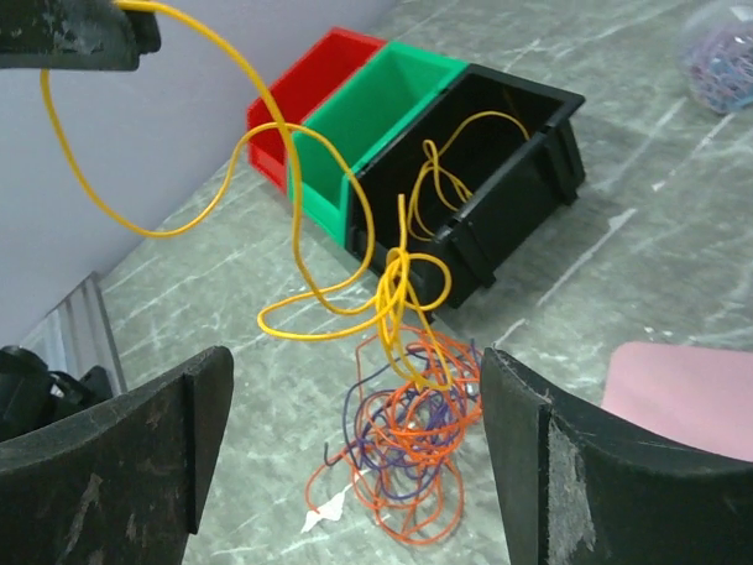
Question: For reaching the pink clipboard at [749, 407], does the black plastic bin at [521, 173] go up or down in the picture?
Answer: Down

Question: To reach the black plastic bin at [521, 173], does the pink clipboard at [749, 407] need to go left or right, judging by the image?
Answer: Left

